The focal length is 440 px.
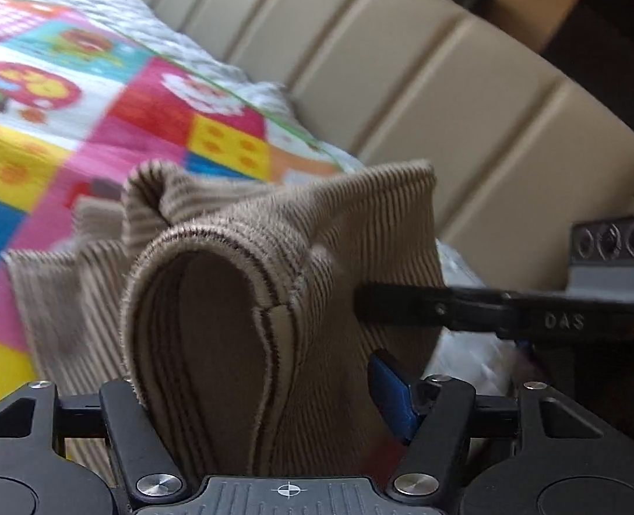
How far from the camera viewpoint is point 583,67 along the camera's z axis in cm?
81.4

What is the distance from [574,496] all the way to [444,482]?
23 mm

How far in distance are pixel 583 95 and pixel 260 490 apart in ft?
2.150

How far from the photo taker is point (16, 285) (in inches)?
7.05

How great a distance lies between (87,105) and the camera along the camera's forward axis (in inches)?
14.78

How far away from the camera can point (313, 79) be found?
730mm

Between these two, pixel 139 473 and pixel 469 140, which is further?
pixel 469 140

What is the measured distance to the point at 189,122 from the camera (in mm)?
470

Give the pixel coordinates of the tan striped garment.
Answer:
[286,242]

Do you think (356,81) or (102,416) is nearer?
(102,416)

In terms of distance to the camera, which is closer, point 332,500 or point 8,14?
point 332,500

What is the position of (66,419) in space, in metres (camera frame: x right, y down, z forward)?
(-0.055, 0.036, 0.080)

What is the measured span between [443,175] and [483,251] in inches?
5.03

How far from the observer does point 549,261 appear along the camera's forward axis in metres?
0.553

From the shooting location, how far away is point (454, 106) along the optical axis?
1.988 ft

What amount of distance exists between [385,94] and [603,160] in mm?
355

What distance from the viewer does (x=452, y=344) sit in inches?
16.62

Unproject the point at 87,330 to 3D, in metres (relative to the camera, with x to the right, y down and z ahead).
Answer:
(-0.105, 0.034, 0.180)

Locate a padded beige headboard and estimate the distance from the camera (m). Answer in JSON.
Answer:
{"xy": [432, 61], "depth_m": 0.619}
